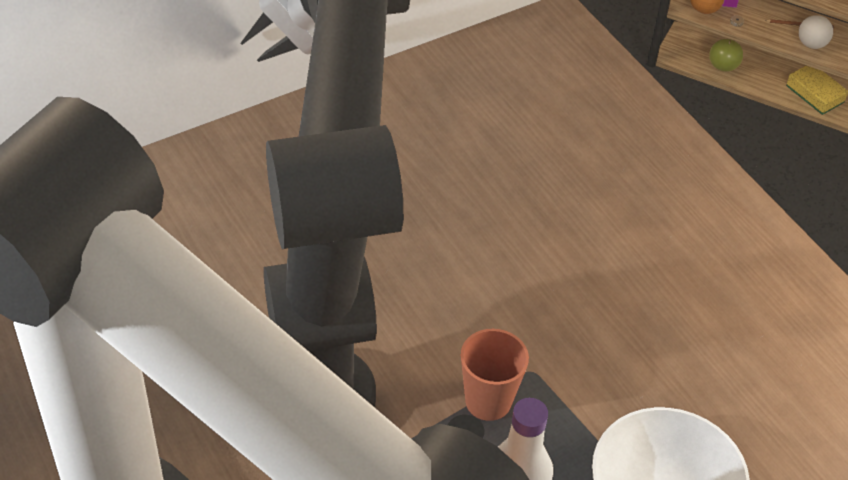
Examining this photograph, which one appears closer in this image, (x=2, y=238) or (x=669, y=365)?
(x=2, y=238)

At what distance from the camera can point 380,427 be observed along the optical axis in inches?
36.63

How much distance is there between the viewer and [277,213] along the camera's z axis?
44.20 inches

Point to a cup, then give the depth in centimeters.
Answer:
[493, 365], 151.0 centimeters

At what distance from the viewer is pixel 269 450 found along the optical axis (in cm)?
90.9

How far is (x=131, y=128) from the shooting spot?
5.592ft

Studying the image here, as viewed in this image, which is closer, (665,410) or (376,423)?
(376,423)

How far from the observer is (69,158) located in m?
0.88

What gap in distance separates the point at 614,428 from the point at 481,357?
15.6 centimetres

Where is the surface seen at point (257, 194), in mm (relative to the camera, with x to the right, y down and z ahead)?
(-197, -54, 1693)

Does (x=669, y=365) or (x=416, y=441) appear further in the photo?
(x=669, y=365)

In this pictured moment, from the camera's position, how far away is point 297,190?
108.3 cm

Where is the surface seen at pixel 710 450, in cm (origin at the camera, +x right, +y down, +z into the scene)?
(29.4, 21.6, 146.7)

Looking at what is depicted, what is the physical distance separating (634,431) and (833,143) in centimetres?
162.6

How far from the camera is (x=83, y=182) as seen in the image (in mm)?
879

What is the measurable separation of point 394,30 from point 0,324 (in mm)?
621

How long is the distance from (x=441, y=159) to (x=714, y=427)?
490mm

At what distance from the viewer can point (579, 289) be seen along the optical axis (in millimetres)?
1622
